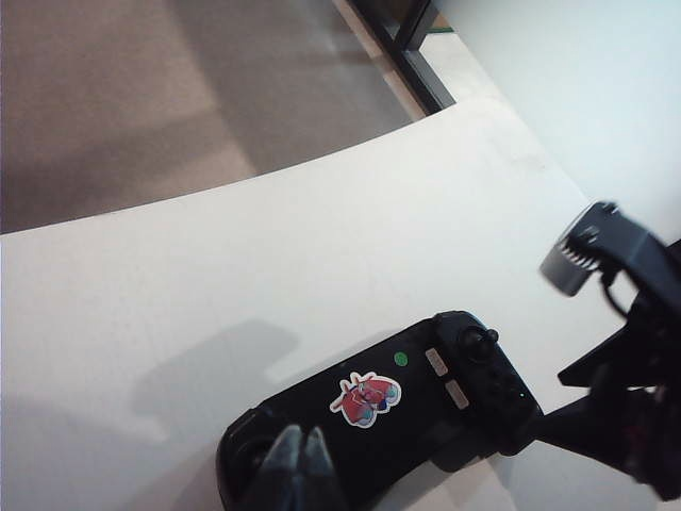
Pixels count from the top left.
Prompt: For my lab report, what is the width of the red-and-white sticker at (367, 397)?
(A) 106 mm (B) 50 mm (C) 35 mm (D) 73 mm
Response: C

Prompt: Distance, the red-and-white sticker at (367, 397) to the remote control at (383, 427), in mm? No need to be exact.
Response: 21 mm.

